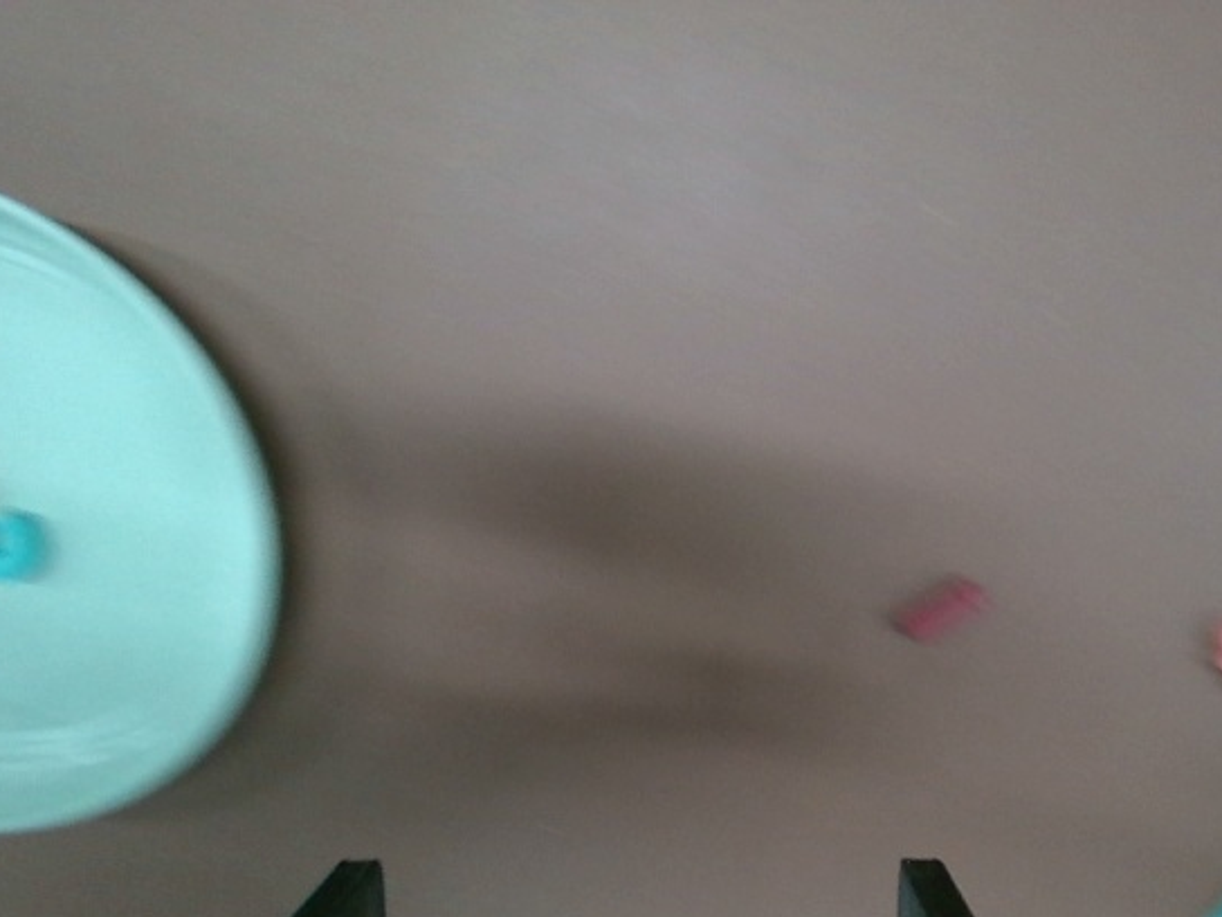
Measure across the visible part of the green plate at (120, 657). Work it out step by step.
Actual span ≈ 16.0 cm
Edge pixels: (126, 273), (126, 801)
Span in pixels = 801 - 273 = 528 px
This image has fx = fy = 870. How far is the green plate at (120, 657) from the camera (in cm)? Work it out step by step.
Distance from the camera = focal length · actual span / span in pixels = 870 · 16.0 / 528 = 26.4 cm
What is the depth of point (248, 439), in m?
0.272
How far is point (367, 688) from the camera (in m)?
0.296
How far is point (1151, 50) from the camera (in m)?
0.258
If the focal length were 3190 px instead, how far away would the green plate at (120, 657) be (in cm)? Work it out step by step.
Distance from the camera = focal length · actual span / span in pixels = 3190 · 16.0 / 528 = 96.7 cm
